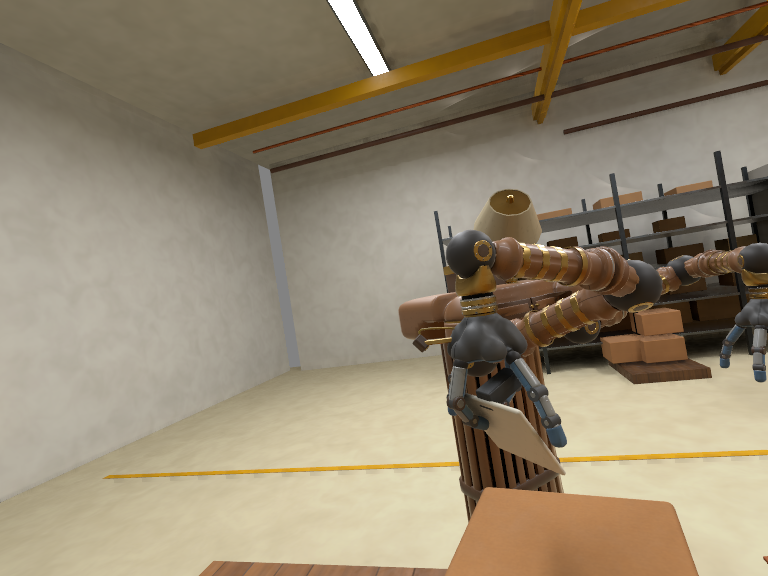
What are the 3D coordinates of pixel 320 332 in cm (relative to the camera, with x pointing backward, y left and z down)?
(-966.5, 154.4, 108.2)

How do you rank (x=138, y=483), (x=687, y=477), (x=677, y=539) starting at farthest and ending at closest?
(x=138, y=483), (x=687, y=477), (x=677, y=539)

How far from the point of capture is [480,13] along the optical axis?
5.55m

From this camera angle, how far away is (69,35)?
476.1 cm

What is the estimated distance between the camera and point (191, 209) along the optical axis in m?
7.68

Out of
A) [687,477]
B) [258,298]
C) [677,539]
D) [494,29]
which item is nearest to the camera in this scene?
[677,539]

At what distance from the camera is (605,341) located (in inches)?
215.03

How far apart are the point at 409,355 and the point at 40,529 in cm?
669.0

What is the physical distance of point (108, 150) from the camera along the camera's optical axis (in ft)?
20.17

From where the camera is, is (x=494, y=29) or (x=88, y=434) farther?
(x=494, y=29)

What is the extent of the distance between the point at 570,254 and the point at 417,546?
2354mm

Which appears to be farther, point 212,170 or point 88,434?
point 212,170

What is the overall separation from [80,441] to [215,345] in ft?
9.30

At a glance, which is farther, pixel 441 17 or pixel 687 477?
pixel 441 17

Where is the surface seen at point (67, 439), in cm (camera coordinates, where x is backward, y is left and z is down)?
(-494.7, 394.0, 188.6)

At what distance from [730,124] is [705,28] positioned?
1.75 meters

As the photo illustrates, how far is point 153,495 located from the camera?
12.393ft

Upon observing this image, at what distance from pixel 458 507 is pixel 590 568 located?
2408 mm

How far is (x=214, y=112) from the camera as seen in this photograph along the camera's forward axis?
23.106 ft

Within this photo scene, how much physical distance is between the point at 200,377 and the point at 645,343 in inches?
277.76

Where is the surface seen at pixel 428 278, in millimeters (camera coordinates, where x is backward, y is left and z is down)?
(-8915, -998, -213)

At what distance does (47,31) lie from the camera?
4.65m

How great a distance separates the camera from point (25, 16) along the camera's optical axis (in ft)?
14.41
